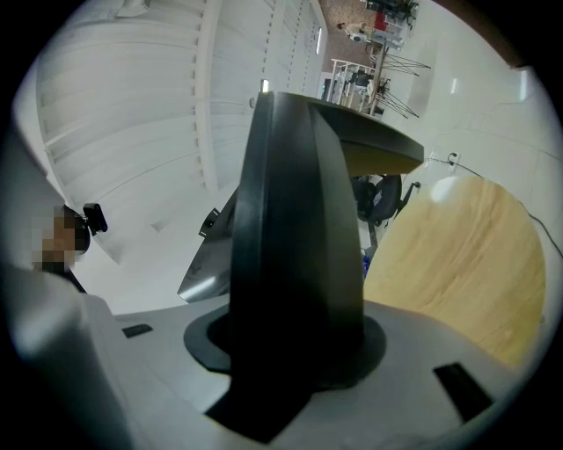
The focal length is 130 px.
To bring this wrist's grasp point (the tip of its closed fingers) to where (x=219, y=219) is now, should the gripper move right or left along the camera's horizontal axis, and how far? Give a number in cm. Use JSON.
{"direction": "left", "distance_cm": 45.8}

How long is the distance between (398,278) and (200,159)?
2385 mm

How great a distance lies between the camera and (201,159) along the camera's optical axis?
1.691 metres

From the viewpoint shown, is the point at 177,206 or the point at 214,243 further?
the point at 177,206

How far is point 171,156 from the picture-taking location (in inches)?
49.91

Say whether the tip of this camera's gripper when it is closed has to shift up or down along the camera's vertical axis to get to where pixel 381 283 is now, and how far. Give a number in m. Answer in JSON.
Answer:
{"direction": "down", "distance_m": 0.165}

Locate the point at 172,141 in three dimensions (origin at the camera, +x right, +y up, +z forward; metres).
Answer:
(-1.345, 0.983, 1.191)

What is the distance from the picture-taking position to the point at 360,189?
132.0cm

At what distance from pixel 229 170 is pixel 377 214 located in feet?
8.210

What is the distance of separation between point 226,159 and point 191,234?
152.4 centimetres

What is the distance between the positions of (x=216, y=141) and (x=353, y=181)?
2088mm

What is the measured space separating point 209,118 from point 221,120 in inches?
14.89

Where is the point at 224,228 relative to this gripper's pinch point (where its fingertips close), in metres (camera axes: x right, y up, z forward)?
(-0.398, 0.004, 0.774)

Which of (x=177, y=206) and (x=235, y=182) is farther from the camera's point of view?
(x=235, y=182)

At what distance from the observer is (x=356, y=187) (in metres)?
1.332

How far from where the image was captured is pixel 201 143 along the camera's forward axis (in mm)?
1536

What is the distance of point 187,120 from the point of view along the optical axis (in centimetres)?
122.0

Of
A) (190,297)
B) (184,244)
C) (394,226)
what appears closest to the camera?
(394,226)

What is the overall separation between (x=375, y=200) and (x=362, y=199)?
0.135 metres

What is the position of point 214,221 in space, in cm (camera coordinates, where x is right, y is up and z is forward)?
(-52.8, 0.7, 95.3)

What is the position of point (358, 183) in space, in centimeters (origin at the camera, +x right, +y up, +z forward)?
(85.1, 43.5, 133.4)

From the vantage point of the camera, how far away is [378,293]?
0.367m

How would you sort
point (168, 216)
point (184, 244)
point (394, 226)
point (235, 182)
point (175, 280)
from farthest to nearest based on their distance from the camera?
point (235, 182), point (168, 216), point (184, 244), point (175, 280), point (394, 226)

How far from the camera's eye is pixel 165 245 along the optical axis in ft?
3.929

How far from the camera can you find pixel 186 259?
1.129 m

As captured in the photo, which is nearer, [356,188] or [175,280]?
[175,280]

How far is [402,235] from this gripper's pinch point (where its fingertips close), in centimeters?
48.9
